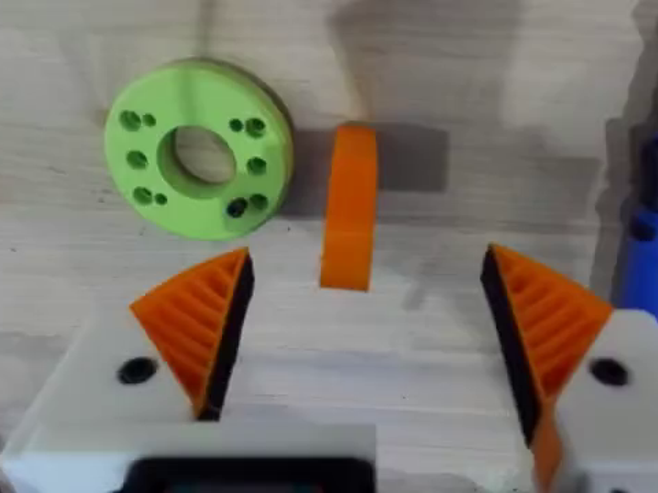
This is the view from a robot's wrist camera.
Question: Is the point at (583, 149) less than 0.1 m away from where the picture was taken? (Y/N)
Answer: N.

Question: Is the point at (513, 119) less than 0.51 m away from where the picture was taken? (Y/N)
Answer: Y.

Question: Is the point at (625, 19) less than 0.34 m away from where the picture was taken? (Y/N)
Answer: Y.

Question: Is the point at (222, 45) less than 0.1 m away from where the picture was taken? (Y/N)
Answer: N.

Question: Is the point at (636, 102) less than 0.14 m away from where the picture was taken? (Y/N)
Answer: N.

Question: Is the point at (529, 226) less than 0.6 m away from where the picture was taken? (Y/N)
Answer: Y.

